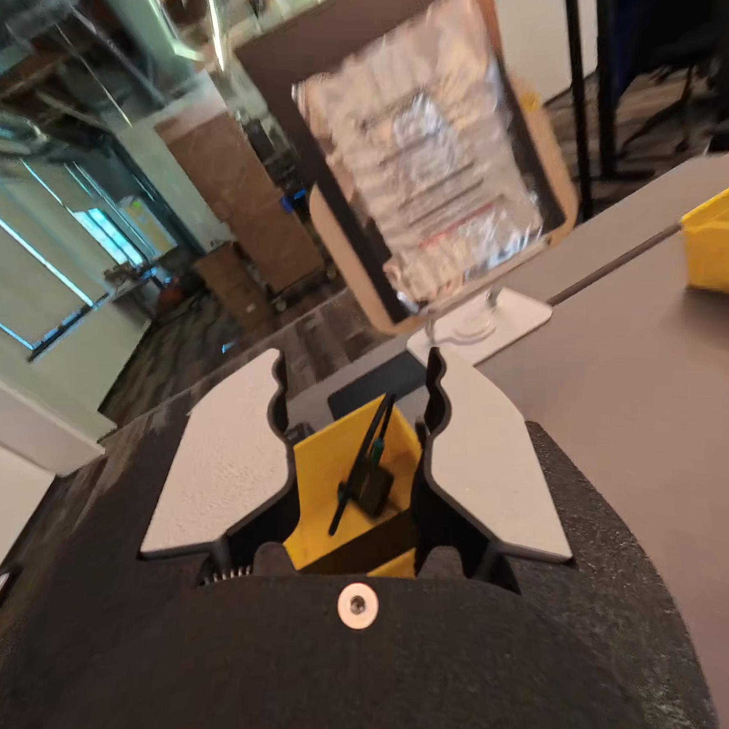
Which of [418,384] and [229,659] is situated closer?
[229,659]

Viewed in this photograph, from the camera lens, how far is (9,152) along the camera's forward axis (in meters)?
4.748

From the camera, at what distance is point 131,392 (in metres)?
3.555

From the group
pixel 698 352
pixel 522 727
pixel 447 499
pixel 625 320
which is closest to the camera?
pixel 522 727

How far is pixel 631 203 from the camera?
0.700 meters

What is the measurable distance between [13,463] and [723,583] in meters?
3.682

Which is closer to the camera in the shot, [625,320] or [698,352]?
[698,352]

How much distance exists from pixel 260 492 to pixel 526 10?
610.1cm

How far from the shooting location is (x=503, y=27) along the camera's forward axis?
410.1 centimetres

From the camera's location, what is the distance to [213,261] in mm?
2994

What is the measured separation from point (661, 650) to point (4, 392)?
341.9 cm

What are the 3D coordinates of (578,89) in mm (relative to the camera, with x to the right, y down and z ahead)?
(1022, -1309, 1631)

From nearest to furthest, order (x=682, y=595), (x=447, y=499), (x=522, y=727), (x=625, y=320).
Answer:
(x=522, y=727), (x=447, y=499), (x=682, y=595), (x=625, y=320)

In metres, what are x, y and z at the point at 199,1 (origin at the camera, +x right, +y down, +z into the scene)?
(-1.932, -4.242, 4.012)

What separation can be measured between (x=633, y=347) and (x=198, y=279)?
5485 millimetres

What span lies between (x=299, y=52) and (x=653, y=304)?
0.579m

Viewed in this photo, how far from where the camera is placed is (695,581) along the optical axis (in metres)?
0.263

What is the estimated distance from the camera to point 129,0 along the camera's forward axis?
130.41 inches

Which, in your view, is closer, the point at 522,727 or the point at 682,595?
the point at 522,727

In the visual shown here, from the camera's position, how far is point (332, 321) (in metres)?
2.639

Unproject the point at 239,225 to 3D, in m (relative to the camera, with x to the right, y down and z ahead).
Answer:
(-1.029, -1.136, 2.774)

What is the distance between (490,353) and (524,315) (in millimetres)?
103

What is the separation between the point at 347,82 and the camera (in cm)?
40.6
